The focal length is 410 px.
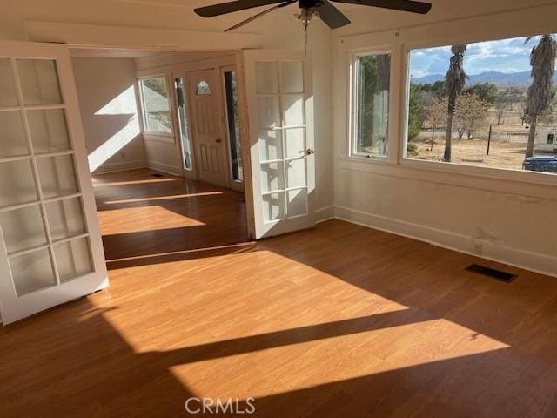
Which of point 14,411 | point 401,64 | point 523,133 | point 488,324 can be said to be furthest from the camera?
point 401,64

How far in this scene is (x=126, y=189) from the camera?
7.71 metres

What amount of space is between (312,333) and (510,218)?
7.44ft

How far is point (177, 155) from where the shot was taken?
8734 mm

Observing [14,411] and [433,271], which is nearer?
[14,411]

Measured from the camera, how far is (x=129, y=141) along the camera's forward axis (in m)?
9.58

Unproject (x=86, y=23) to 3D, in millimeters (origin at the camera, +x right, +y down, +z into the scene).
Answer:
(-1573, -1516, 3338)

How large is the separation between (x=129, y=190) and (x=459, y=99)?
19.2 feet

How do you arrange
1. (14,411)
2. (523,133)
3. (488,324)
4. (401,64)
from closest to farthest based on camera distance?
(14,411) < (488,324) < (523,133) < (401,64)

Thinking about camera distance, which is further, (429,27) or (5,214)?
(429,27)

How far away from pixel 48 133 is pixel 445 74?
3.72 m

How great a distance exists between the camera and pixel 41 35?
3.13 m

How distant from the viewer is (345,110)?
505 centimetres

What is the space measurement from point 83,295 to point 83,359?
973 mm

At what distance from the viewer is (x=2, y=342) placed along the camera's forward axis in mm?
2969

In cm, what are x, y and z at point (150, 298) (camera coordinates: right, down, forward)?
(-112, 78, 354)

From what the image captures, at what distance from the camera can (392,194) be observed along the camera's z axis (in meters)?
4.79

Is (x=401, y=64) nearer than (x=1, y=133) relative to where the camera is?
No

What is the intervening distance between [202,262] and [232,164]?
3.41 m

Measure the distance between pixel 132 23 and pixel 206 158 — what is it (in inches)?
174

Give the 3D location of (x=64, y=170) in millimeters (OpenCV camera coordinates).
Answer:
(-1777, -322, 3387)

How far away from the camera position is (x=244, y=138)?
4.48 m

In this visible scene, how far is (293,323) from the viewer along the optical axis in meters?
3.07
